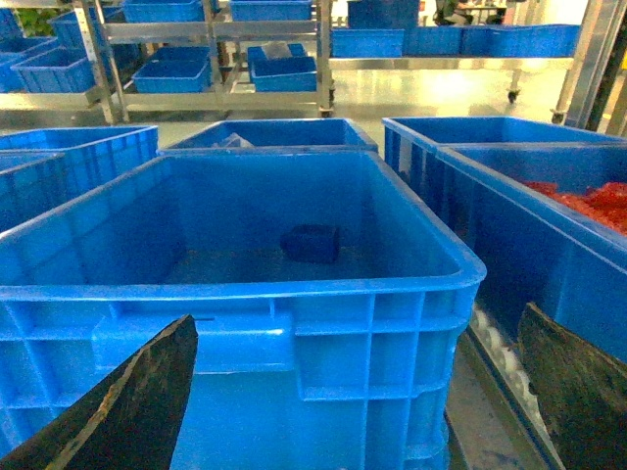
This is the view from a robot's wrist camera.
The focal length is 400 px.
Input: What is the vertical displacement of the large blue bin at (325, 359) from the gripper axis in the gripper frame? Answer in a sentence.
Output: Jog 10.3 cm down.
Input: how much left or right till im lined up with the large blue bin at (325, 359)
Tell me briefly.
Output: Best guess: 0.7 cm to the left.
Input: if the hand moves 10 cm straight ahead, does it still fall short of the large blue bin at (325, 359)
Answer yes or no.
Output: No
